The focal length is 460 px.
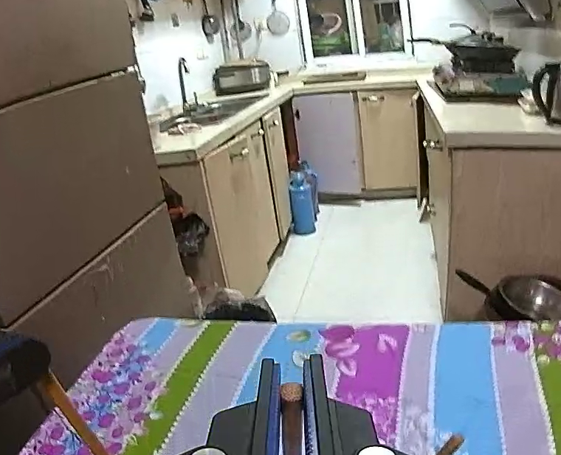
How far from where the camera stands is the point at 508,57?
1.648 m

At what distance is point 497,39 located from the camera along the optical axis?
1746mm

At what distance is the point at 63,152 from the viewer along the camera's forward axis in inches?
31.22

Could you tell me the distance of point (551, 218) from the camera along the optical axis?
1295mm

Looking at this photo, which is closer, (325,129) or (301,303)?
(301,303)

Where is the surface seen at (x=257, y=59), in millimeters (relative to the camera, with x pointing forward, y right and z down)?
(3081, -167, -1197)

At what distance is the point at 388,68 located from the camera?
294.5 cm

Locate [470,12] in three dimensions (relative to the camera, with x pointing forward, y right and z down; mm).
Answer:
(2514, 1210, -1397)

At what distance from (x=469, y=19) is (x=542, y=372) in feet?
8.979

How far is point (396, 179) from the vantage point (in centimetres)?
282.5

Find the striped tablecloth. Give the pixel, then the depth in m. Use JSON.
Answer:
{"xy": [512, 397], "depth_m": 0.441}

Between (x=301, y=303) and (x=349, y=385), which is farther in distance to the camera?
(x=301, y=303)

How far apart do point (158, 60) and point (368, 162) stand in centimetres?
142.0

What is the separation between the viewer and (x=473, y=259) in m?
1.428

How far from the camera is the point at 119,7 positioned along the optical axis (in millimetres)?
924

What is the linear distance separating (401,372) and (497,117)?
1.198 meters

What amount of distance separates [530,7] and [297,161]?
68.00 inches

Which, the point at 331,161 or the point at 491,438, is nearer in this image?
the point at 491,438
